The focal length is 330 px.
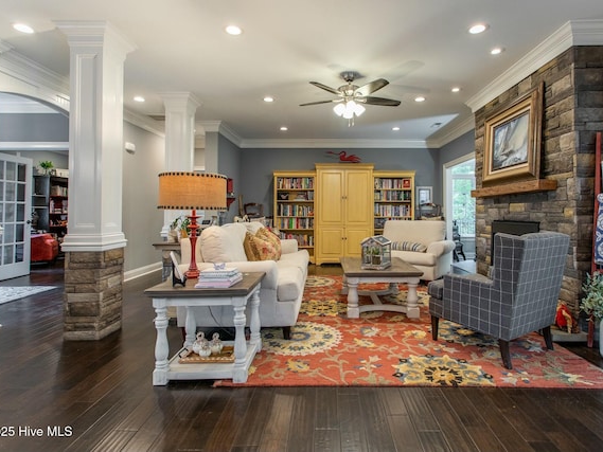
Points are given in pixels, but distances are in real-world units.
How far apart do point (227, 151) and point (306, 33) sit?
3710 mm

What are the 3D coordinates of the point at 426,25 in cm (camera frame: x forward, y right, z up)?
(280, 109, 173)

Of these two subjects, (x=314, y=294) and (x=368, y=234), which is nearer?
(x=314, y=294)

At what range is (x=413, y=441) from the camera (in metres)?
1.48

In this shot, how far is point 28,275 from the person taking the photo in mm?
5833

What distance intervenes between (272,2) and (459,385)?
117 inches

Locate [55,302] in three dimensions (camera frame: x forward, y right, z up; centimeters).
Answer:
(403, -291, -90)

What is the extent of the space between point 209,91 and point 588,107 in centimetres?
412

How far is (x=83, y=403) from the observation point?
1.85 metres

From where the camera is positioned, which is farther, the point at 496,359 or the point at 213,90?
the point at 213,90

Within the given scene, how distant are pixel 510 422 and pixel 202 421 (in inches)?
60.1

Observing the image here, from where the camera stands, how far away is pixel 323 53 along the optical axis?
3308 millimetres

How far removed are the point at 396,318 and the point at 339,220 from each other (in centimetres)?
370

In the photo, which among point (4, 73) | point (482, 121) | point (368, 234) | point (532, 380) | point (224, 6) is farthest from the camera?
point (368, 234)

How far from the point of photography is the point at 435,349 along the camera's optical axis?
8.04 ft

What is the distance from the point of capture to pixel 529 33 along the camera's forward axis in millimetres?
2883

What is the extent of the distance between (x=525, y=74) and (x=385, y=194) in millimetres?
3702

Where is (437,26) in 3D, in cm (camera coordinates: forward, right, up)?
(282, 118, 173)

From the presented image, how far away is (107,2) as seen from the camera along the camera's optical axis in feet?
8.54

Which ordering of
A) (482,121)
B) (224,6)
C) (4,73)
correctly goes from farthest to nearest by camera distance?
1. (482,121)
2. (4,73)
3. (224,6)

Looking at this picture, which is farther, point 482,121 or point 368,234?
point 368,234

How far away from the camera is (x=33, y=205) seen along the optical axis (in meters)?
7.49

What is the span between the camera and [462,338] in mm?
2654
